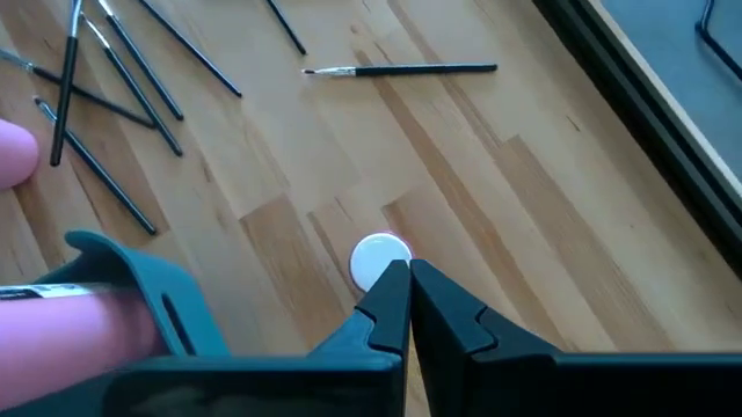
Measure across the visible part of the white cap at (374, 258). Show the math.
Real size: about 2.6 cm
Opposite edges: (351, 274), (402, 240)
Apparent size = sqrt((402 - 351)^2 + (274 - 240)^2) = 61 px
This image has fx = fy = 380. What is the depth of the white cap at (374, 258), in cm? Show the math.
Distance from the camera = focal length * real size / apparent size = 380 * 2.6 / 61 = 16.2 cm
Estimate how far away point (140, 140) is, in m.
0.276
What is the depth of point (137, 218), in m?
0.264
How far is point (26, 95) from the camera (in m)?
0.282
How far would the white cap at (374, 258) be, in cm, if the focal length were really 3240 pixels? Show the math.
Distance from the camera = focal length * real size / apparent size = 3240 * 2.6 / 61 = 138.1 cm
